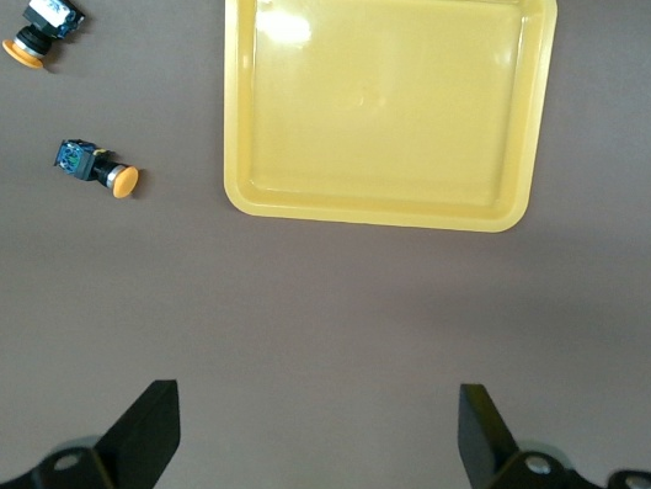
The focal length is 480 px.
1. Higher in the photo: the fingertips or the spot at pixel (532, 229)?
the spot at pixel (532, 229)
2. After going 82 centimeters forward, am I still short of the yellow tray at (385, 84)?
no
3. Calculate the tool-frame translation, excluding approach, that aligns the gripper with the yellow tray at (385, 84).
0.048 meters to the right and 0.164 meters up
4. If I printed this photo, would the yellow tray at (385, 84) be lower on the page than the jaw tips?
no
